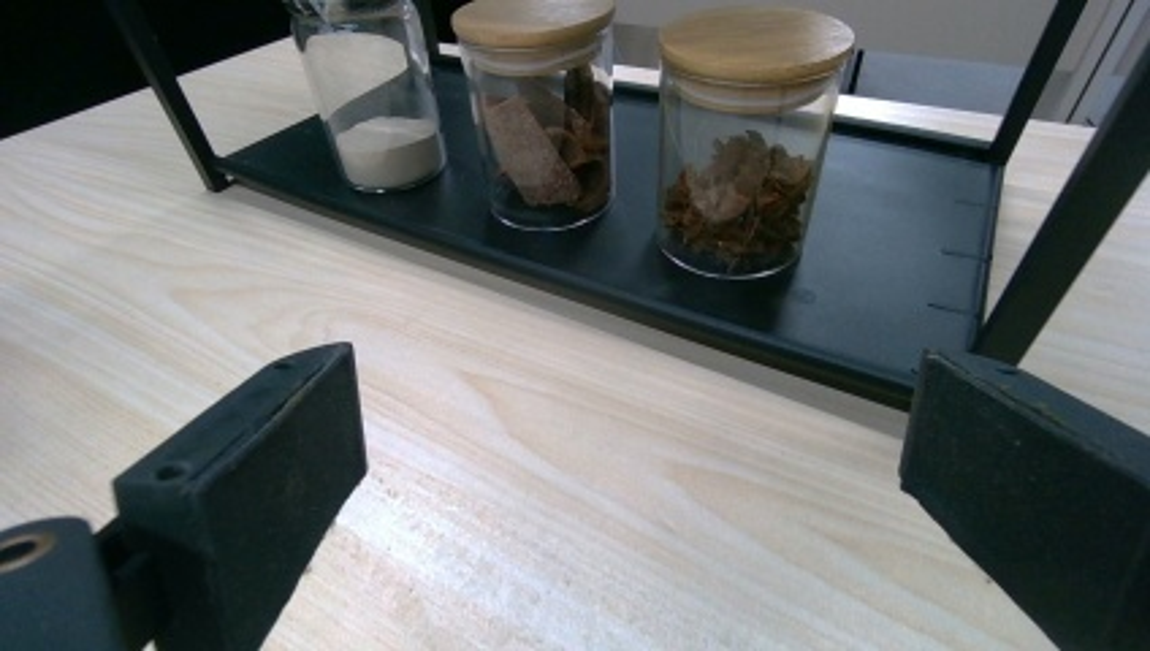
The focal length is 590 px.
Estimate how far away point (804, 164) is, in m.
0.216
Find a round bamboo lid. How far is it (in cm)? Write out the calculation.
Position in the image: (733, 44)
Opposite edges: (660, 44), (853, 44)
Size in pixels = 853 - 660 = 193 px
Actual size ≈ 6.4 cm
Distance from the camera = focal length * actual size / size in pixels = 590 * 6.4 / 193 = 19.6 cm
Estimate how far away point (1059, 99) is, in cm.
129.1
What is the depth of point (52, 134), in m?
0.423
